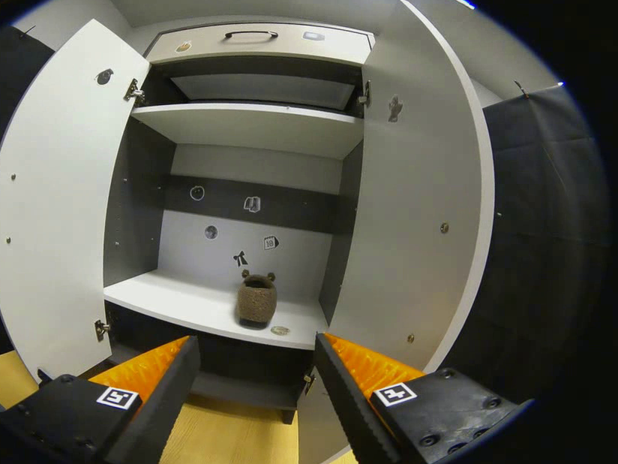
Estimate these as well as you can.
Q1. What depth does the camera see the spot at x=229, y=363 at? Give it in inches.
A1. 19.4 inches

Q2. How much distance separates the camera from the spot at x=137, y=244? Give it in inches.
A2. 19.3 inches

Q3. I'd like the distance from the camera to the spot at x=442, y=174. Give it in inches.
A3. 6.9 inches

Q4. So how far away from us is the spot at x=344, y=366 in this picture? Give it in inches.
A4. 4.2 inches

